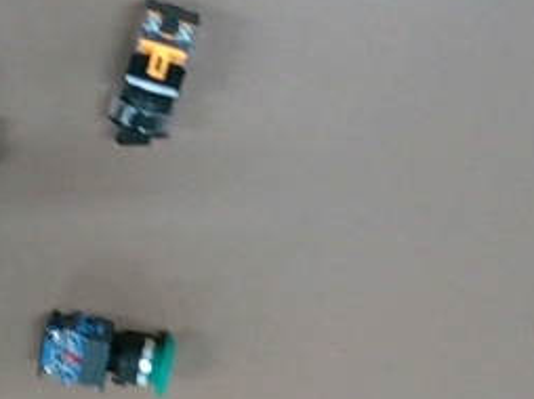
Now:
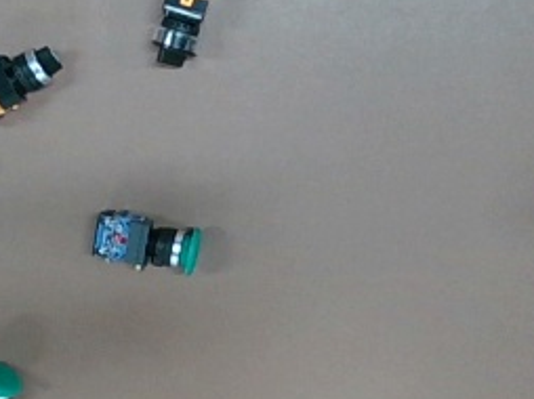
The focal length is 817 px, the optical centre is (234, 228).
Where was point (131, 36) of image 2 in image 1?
[80, 98]
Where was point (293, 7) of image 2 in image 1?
[298, 64]
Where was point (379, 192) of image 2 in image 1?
[397, 289]
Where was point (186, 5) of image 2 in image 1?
[155, 76]
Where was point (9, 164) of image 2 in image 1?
out of view
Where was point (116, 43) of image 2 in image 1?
[61, 106]
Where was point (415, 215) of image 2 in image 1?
[438, 315]
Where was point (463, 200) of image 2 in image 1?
[498, 298]
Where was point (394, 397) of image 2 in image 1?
out of view
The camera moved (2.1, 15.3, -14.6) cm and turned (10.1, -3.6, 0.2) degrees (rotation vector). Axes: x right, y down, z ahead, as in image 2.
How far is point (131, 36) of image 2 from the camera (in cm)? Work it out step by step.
Same point in image 1: (80, 98)
Lens distortion: small
Corrected for the turn = (80, 98) rotated by (-10.1, 3.6, -0.2) degrees = (134, 244)
Disparity in y = 244 - 36 = 208 px
Pixels from centre = 244 - 228 = 16 px
Depth = (focal length * move down - pixels from centre * move ahead) / disparity = (817 * 15.3 - 16 * (-14.6)) / 208 = (12500.1 - (-233.6)) / 208 = 12733.7 / 208 = 61.2 cm
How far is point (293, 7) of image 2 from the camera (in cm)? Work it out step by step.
Same point in image 1: (298, 64)
Lens distortion: small
Corrected for the turn = (298, 64) rotated by (-10.1, 3.6, -0.2) degrees = (348, 209)
Disparity in y = 209 - 7 = 202 px
Pixels from centre = 209 - 228 = -19 px
Depth = (focal length * move down - pixels from centre * move ahead) / disparity = (817 * 15.3 - (-19) * (-14.6)) / 202 = (12500.1 - 277.4) / 202 = 12222.7 / 202 = 60.5 cm
